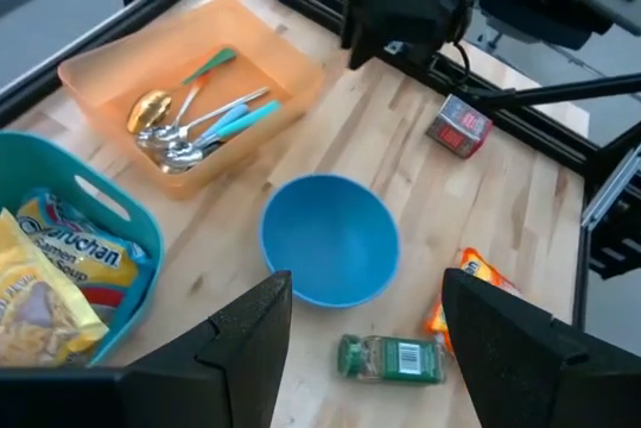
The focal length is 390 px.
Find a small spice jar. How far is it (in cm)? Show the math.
Location: (376, 358)
Edge pixels: (337, 356), (443, 362)
Size in the image = √((443 − 337)² + (362 − 356)²) = 106 px
Physical size ≈ 11.0 cm
Distance from the camera = focal length × physical size ÷ size in the image = 390 × 11.0 ÷ 106 = 40.5 cm
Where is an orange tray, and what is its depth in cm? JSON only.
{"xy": [145, 63], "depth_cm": 48.9}
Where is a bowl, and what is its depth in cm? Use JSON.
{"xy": [329, 239], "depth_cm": 46.3}
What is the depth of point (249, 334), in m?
0.069
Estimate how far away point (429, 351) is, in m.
0.399
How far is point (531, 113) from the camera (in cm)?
67.5
